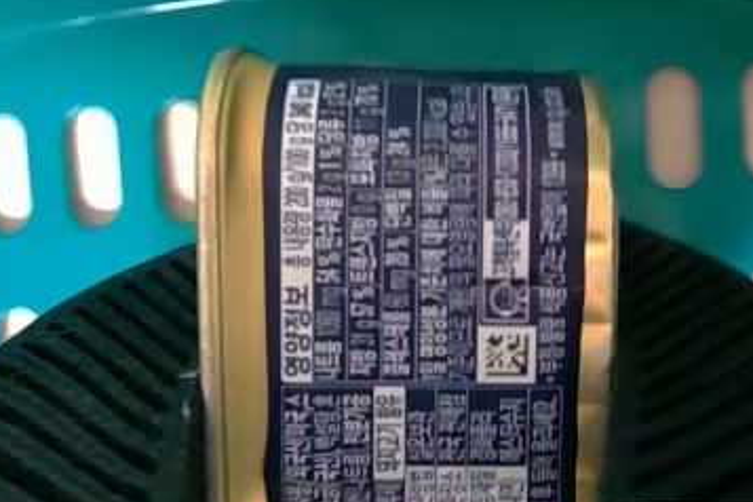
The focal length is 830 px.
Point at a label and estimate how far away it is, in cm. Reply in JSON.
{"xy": [425, 192], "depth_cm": 9.8}
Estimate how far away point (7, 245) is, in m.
0.16
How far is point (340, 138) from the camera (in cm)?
9.7
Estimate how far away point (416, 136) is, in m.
0.10
